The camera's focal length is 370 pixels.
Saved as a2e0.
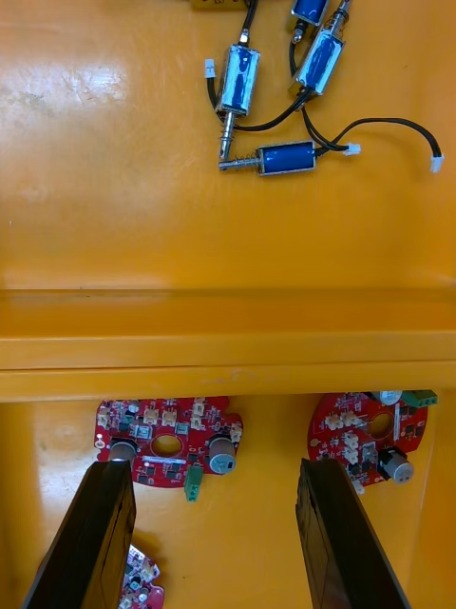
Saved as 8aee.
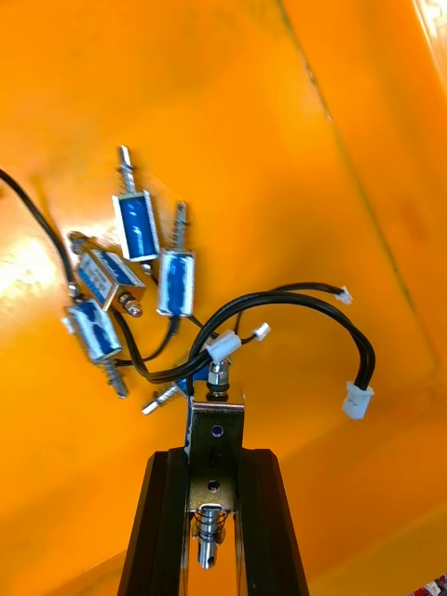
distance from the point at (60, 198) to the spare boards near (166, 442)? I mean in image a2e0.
Roughly 16cm in a straight line.

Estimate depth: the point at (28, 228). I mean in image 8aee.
17cm, roughly.

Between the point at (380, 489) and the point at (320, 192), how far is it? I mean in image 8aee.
My estimate is 14cm.

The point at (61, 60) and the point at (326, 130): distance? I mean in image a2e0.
Around 14cm, point to point.

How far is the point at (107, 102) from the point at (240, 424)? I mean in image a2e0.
Somewhere around 20cm.

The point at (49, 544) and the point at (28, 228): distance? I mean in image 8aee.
Close to 17cm.

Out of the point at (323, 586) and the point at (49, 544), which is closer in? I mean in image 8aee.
It looks like the point at (323, 586) is nearer.

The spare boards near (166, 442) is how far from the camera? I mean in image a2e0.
It's roughly 24cm from the lens.

